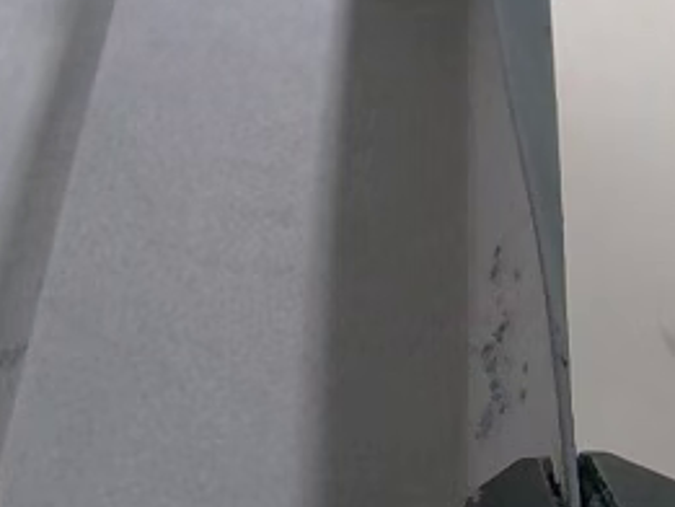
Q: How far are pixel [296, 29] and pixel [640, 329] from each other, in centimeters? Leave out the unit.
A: 7.3
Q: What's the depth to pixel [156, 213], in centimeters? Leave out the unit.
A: 15.0
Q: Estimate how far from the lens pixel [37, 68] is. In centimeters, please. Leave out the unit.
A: 18.2
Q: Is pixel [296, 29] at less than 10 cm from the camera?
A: Nope.
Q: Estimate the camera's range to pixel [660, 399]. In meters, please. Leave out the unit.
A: 0.156
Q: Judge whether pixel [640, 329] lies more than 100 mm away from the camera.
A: Yep.
